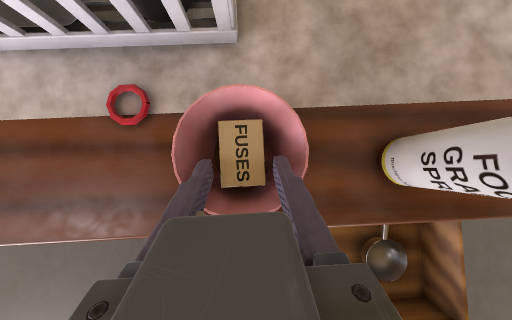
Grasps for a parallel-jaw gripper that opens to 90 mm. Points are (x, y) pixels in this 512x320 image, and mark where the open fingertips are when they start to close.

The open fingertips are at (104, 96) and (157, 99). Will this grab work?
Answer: Yes

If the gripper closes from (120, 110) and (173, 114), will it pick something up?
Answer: No

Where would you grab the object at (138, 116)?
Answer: [[102, 105], [157, 106]]

